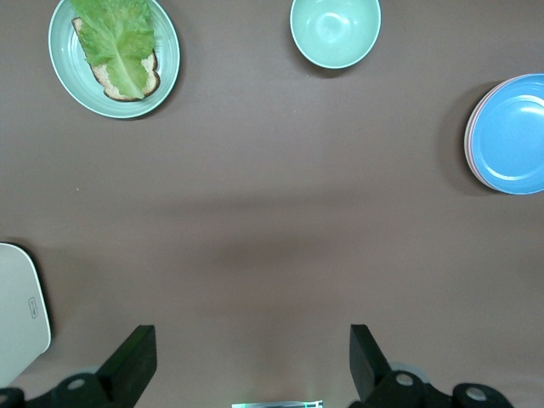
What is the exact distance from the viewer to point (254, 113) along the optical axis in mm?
558

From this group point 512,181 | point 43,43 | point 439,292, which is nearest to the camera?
point 43,43

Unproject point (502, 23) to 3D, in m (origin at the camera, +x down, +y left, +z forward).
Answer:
(-0.302, -0.374, 0.536)

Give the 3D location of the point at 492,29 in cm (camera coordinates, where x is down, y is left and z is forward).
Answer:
(-29.4, -35.8, 53.8)

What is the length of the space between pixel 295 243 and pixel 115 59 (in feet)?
1.393

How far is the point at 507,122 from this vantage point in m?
0.564

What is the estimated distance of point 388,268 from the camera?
0.631 m

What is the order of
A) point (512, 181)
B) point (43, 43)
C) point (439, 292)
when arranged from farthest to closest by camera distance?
point (439, 292)
point (512, 181)
point (43, 43)

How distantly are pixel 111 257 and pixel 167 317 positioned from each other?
15.7 cm

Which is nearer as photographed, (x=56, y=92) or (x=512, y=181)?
(x=56, y=92)

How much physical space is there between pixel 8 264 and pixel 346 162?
604 millimetres

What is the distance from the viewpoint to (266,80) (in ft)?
1.792

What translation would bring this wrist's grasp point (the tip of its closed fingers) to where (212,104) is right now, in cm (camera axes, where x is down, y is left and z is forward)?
(-23.6, 9.3, 38.8)

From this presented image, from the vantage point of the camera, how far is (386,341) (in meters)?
0.668

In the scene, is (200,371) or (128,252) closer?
(128,252)

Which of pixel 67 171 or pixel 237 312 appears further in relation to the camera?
pixel 237 312

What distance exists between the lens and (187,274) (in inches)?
24.47

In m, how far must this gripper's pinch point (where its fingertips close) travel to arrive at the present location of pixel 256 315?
0.505

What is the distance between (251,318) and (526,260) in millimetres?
549

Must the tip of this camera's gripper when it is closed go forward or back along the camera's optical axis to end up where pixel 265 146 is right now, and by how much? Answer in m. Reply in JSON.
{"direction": "forward", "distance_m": 0.407}

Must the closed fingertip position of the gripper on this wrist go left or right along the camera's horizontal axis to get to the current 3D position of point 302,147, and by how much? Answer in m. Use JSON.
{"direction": "right", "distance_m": 0.058}

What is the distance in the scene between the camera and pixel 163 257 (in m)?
0.612

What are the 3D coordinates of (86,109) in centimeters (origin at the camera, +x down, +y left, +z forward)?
(-16.5, 31.6, 54.8)

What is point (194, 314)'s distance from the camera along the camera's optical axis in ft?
2.105

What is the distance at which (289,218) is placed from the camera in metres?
0.602

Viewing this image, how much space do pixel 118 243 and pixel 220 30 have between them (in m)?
0.412

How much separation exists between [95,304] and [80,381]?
24.12 inches
